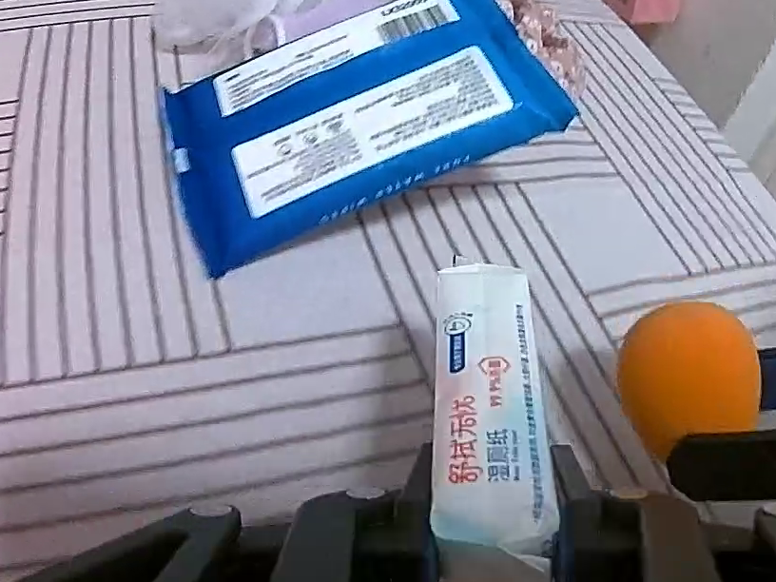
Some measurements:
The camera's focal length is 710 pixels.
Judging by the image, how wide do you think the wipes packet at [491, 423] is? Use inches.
I'd put it at 0.8 inches.
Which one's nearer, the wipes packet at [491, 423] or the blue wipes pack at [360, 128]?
The wipes packet is the nearer one.
